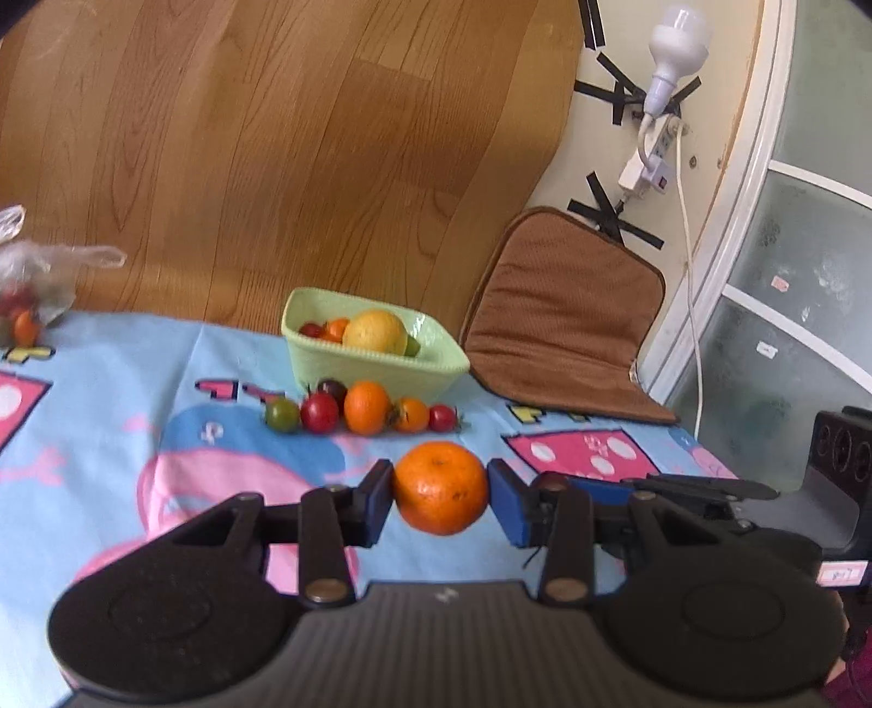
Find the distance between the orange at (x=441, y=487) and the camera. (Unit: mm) about 133mm
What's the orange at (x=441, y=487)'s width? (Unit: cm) about 3.3cm
